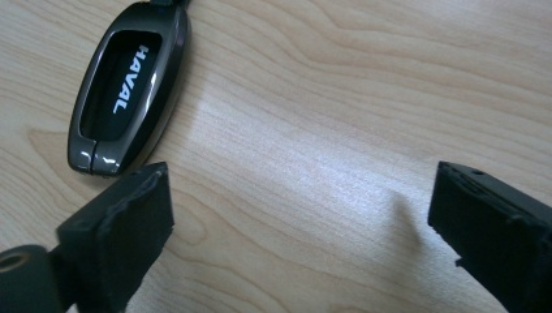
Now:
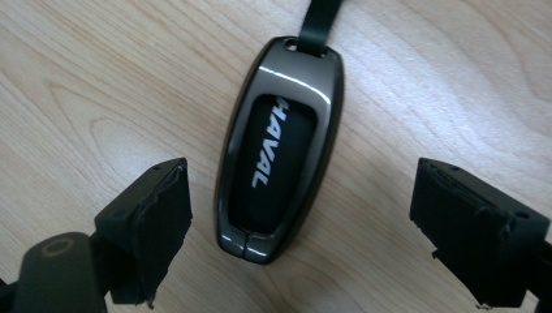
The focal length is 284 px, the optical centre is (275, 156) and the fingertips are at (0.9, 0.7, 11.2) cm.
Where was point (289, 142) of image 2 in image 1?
[144, 69]
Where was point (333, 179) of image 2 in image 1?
[193, 106]
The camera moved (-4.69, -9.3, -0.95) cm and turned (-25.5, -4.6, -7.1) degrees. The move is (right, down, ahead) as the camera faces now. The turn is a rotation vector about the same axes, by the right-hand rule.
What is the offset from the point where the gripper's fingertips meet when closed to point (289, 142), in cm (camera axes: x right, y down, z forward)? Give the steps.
Match in image 1: (144, 69)
Lens distortion: small
Corrected for the turn = (144, 69) rotated by (25.5, 4.6, 7.1) degrees = (160, -118)
Shift in y = -118 − 142 = -260 px
Pixels from centre = -118 − 156 = -274 px
Depth = (focal length × move down − pixels from centre × move ahead) / shift = (284 × (-9.3) − (-274) × (-0.95)) / (-260) = (-2641.2 − 260.3) / (-260) = -2901.5 / (-260) = 11.2 cm
Right of the camera = (x − centre x) × depth / focal length = (289 − 275) × 11.2 / 284 = 0.6 cm
Down from the camera = (y − centre y) × depth / focal length = (142 − 156) × 11.2 / 284 = -0.6 cm
Offset = (right, down, depth) − fingertips = (0.6, -0.6, 11.2) − (0.9, 0.7, 11.2) = (-0.3, -1.3, 0.0) cm
Would the fingertips close on that exact spot? maybe
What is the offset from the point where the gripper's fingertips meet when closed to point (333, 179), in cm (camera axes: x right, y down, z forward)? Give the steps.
Match in image 1: (193, 106)
Lens distortion: small
Corrected for the turn = (193, 106) rotated by (25.5, 4.6, 7.1) degrees = (220, -55)
Shift in y = -55 − 179 = -234 px
Pixels from centre = -55 − 156 = -211 px
Depth = (focal length × move down − pixels from centre × move ahead) / shift = (284 × (-9.3) − (-211) × (-0.95)) / (-234) = (-2641.2 − 200.45) / (-234) = -2841.65 / (-234) = 12.1 cm
Right of the camera = (x − centre x) × depth / focal length = (333 − 275) × 12.1 / 284 = 2.5 cm
Down from the camera = (y − centre y) × depth / focal length = (179 − 156) × 12.1 / 284 = 1.0 cm
Offset = (right, down, depth) − fingertips = (2.5, 1.0, 12.1) − (0.9, 0.7, 11.2) = (1.6, 0.3, 0.9) cm
Would the fingertips close on that exact spot? maybe
